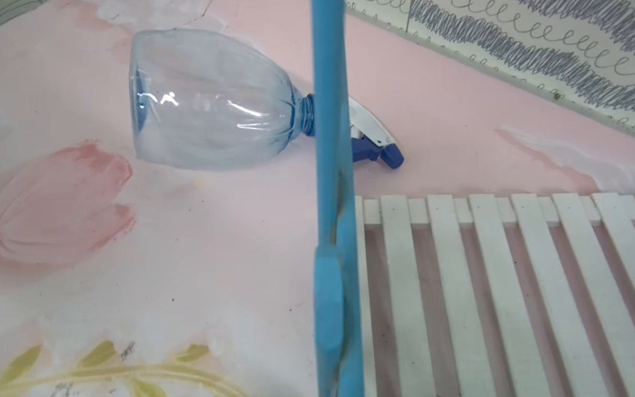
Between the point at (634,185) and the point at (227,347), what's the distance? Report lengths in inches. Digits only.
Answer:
13.1
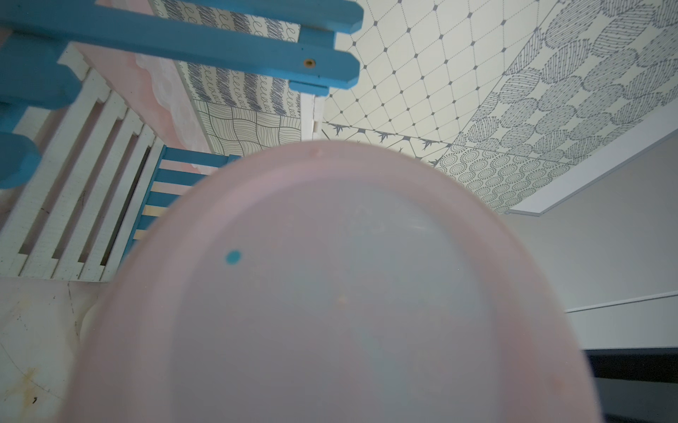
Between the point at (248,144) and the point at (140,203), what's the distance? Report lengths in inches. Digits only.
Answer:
12.6
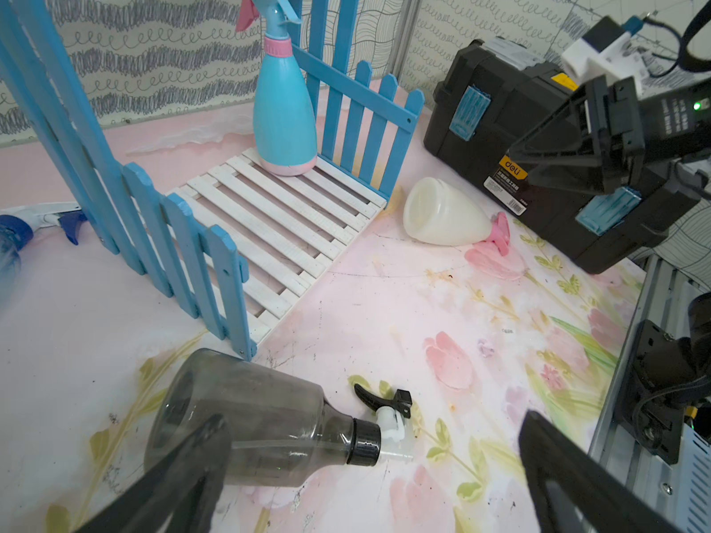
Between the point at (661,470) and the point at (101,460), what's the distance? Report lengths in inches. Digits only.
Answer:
21.7
